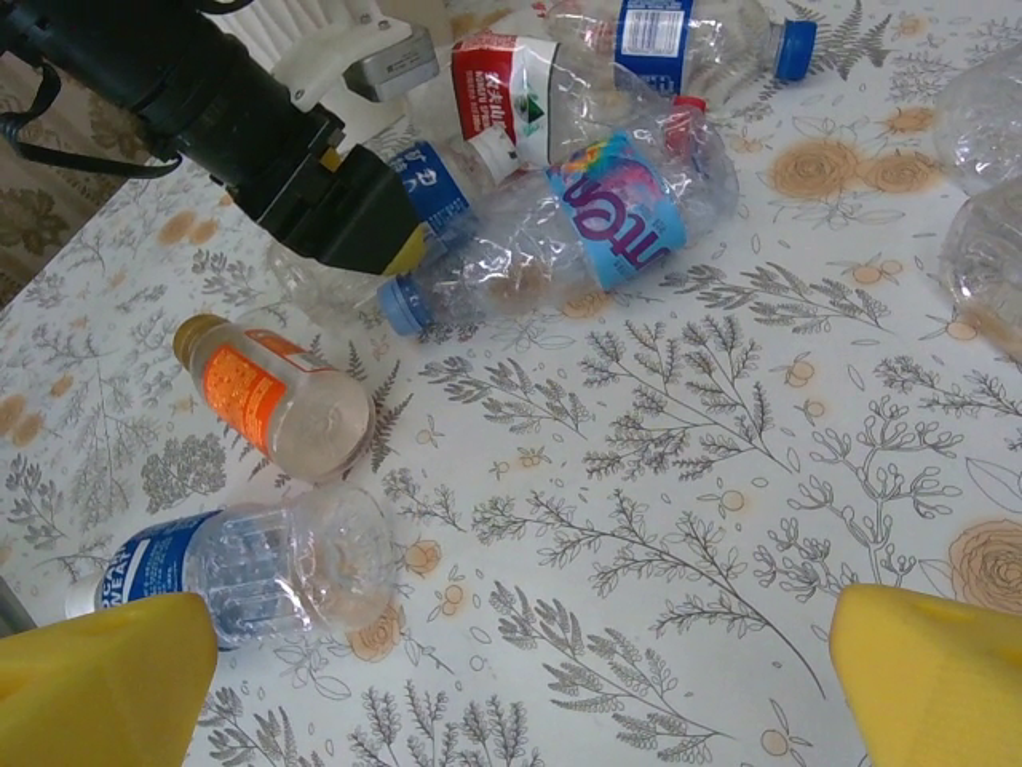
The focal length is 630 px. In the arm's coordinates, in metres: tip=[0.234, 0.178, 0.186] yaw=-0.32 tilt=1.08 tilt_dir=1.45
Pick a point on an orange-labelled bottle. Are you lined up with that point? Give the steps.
Orange-labelled bottle: pixel (272, 392)
Where the gripper would land, going straight down: (681, 729)
Error right in the picture ≈ -0.163 m
Error up in the picture ≈ 0.146 m
Picture right, in the arm's axes = (cos(yaw), sin(yaw)) = (cos(-0.32), sin(-0.32)) = (0.949, -0.315)
Picture up, in the arm's axes = (-sin(yaw), cos(yaw)) = (0.315, 0.949)
Move = error right * picture right + error up * picture up = -0.163 * (0.949, -0.315) + 0.146 * (0.315, 0.949) = (-0.109, 0.190) m
Goal = tip + move = (0.234, 0.178) + (-0.109, 0.190) = (0.125, 0.368) m
Length of the move = sqrt((-0.109)^2 + 0.190^2) = 0.219 m
Lined up (within 0.02 m)? 0.219 >= 0.02, so no
